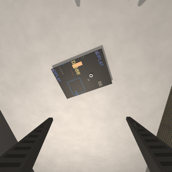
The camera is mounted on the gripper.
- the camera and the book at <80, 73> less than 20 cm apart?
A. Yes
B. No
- B
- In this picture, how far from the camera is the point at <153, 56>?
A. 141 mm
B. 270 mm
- B
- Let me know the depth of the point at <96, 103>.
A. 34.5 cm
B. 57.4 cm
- A
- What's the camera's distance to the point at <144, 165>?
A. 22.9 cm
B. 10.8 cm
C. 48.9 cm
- C
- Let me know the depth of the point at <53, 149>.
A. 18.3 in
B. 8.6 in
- A
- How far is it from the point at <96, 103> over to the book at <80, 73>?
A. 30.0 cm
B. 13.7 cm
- B
